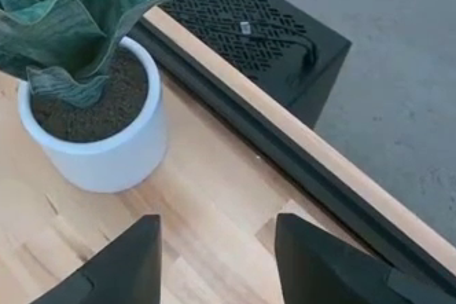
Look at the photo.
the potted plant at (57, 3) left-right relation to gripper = left
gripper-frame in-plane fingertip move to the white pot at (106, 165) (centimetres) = left: 5.7, down: 5.7
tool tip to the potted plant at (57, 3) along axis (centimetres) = 7.9
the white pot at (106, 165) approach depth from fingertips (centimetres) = 18.2
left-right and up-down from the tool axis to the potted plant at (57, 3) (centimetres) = left: 5.5, up: 5.0
